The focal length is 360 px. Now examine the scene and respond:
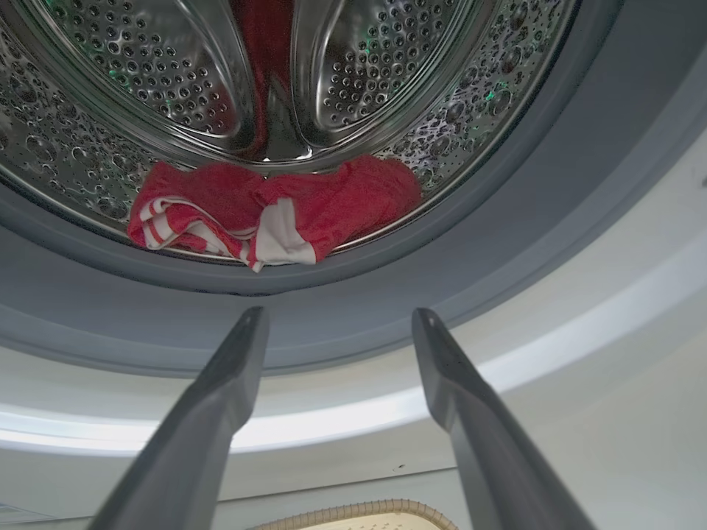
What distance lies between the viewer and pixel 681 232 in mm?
166

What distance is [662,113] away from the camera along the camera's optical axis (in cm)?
10.8

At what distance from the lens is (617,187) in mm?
128

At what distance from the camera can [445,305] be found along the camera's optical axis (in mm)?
169

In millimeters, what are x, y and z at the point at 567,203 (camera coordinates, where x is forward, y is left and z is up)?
(137, -82, 23)

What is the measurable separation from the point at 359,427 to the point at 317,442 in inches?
1.14

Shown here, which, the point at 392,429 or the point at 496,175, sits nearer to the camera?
the point at 496,175

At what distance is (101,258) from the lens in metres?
0.185

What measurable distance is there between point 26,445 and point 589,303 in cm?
30.9

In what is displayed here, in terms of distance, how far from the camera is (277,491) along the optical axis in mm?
315

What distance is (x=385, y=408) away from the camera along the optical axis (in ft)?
0.788

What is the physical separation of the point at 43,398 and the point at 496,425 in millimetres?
202

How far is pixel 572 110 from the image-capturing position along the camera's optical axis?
0.130 m

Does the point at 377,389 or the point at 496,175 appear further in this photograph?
the point at 377,389

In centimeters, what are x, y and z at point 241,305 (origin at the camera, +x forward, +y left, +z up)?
(19.7, 6.2, -2.3)

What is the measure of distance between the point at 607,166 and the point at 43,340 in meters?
0.229

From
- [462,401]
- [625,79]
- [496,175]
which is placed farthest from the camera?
[496,175]

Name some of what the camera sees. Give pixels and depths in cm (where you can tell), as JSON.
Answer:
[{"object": "steel drum", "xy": [348, 81]}, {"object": "grey seal", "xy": [540, 244], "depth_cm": 14.7}]
